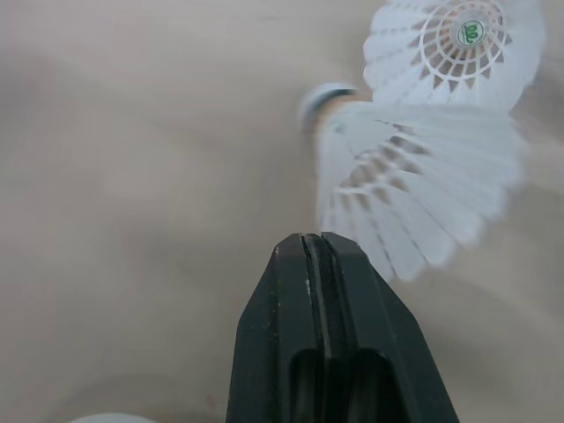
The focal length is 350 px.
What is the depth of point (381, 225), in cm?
12.0
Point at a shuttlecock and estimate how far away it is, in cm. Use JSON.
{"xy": [435, 52], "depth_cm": 15.1}
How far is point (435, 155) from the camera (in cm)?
13.2
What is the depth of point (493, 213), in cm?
11.6
